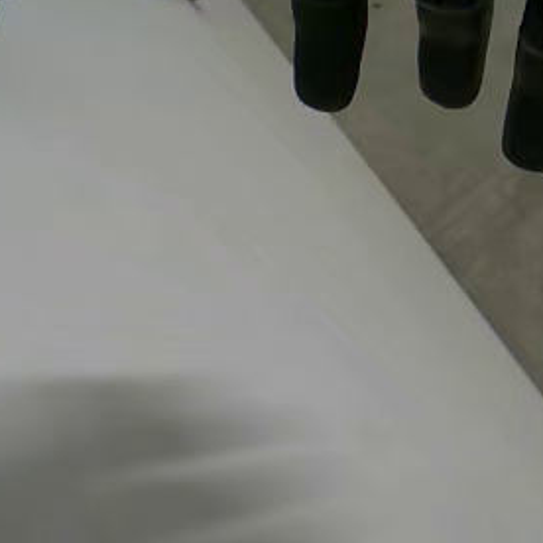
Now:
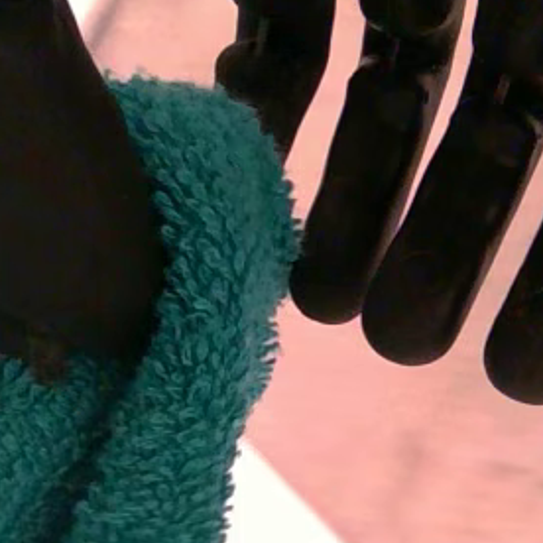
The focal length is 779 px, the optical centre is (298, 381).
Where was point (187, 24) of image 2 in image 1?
out of view
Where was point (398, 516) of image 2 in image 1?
[505, 239]
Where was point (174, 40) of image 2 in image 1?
out of view
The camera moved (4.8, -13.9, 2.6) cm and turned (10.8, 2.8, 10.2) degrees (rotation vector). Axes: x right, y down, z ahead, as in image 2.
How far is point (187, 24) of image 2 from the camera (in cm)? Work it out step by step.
Match in image 1: out of view, so can't triangulate
Depth ~ 81.9 cm
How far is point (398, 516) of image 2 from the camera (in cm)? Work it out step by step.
Match in image 1: (505, 239)
Lens distortion: small
Without the rotation = (505, 239) rotated by (-10.8, -2.8, -10.2) degrees = (447, 358)
Parallax in y = 358 - 516 = -158 px
Pixels from centre = 358 - 381 = -23 px
Depth = (focal length * move down - pixels from centre * move ahead) / parallax = (779 * (-13.9) - (-23) * 2.6) / (-158) = (-10828.1 - (-59.8)) / (-158) = -10768.3 / (-158) = 68.2 cm
